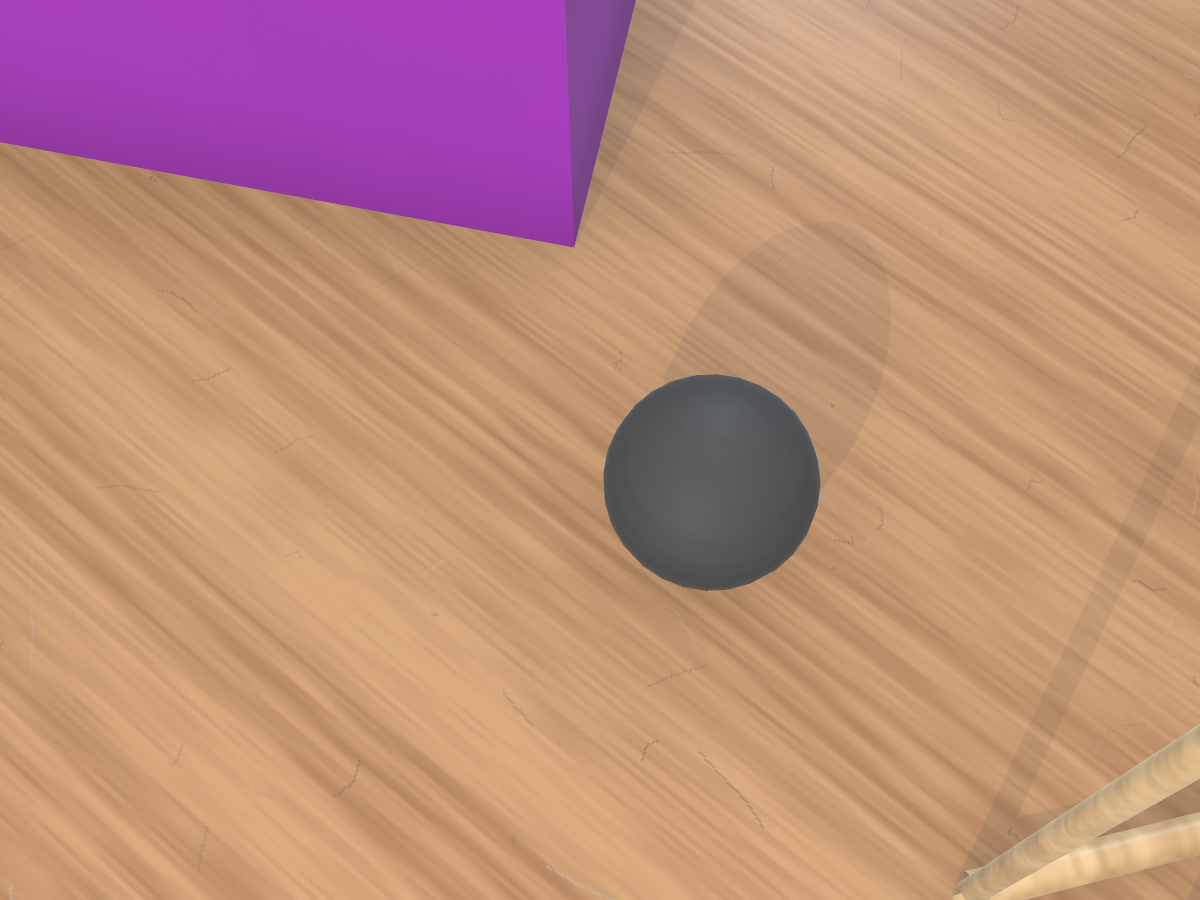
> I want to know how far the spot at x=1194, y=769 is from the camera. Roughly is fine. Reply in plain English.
The spot at x=1194, y=769 lies at roughly 17cm from the camera.
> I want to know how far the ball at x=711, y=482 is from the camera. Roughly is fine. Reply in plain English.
The ball at x=711, y=482 has a depth from the camera of 27cm.
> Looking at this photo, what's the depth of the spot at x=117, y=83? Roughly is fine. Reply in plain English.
From the viewpoint of this photo, the spot at x=117, y=83 is 31cm away.
